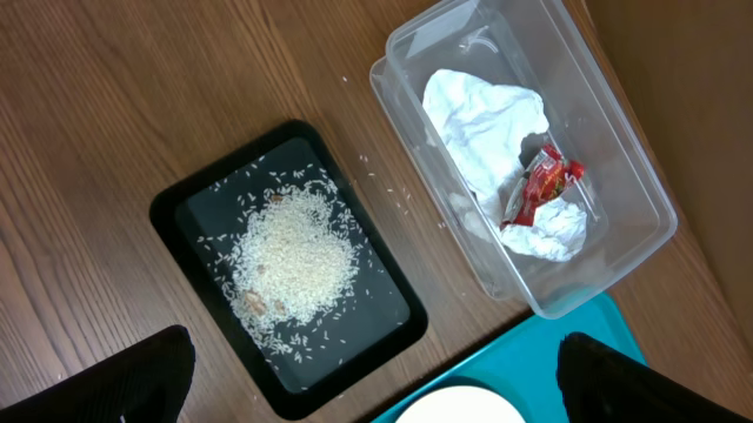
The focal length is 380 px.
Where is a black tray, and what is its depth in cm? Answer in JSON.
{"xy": [197, 209], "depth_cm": 40.9}
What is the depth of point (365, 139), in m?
0.44
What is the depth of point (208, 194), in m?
0.41
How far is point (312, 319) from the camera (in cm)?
42.7
